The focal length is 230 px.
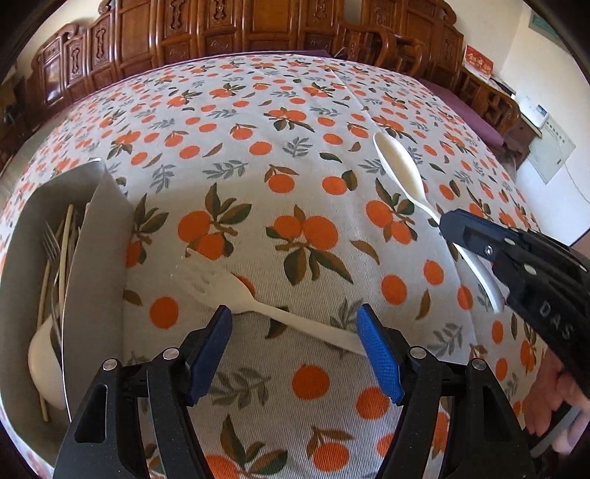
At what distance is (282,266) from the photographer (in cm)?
14.2

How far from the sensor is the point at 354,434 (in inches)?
3.74

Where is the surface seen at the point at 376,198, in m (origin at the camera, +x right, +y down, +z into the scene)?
(0.068, -0.043, 0.178)

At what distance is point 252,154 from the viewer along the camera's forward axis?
7.48 inches

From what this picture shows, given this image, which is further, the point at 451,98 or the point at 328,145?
the point at 451,98

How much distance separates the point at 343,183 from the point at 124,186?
0.661 feet

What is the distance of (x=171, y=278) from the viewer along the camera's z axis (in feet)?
0.427

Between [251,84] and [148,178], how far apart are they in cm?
22.9

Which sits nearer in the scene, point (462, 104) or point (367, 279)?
point (367, 279)

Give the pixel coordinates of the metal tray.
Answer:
[92,276]

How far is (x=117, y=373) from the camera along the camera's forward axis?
0.058 metres

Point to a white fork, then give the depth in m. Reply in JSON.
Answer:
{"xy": [257, 306], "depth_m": 0.128}

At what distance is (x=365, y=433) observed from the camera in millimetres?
95

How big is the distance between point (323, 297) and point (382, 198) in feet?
0.338

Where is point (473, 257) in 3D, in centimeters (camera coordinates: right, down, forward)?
(11.2, 0.4, 11.0)

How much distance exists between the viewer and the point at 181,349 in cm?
8.0

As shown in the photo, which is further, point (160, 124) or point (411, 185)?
point (160, 124)

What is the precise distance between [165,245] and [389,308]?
6.20 inches

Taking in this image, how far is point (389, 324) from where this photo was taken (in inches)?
5.06
